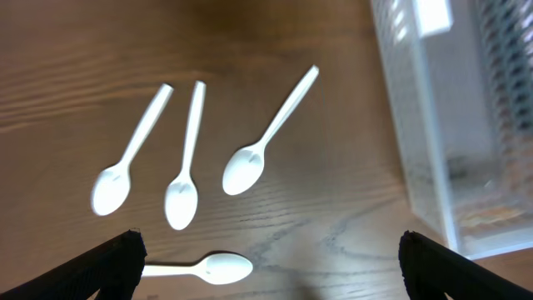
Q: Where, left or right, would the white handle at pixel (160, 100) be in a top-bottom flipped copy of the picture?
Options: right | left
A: left
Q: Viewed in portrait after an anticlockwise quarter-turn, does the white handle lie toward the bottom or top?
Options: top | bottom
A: bottom
